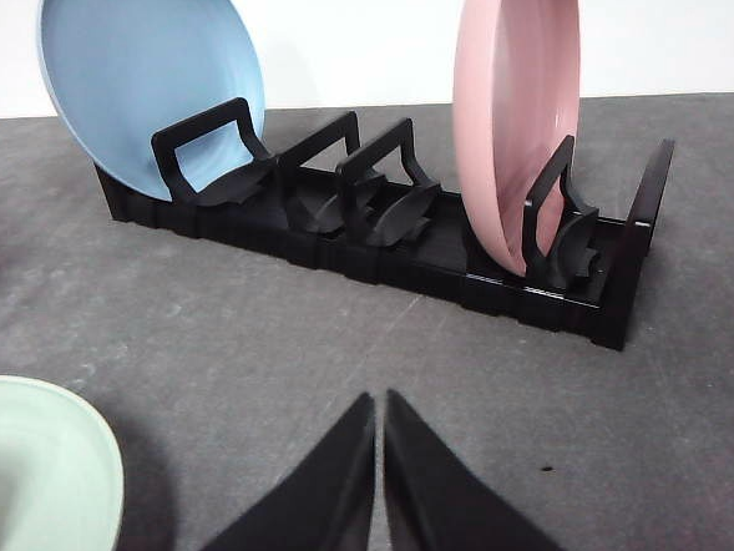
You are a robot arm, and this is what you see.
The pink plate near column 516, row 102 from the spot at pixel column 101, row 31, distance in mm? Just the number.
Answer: 303
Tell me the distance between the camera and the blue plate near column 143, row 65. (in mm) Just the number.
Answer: 450
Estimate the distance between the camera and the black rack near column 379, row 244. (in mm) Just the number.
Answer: 371
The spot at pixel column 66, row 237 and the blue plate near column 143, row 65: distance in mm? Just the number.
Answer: 149
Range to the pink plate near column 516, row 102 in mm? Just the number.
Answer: 363
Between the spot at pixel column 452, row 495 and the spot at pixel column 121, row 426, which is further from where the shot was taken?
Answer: spot at pixel column 121, row 426
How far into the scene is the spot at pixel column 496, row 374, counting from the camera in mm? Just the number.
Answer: 298
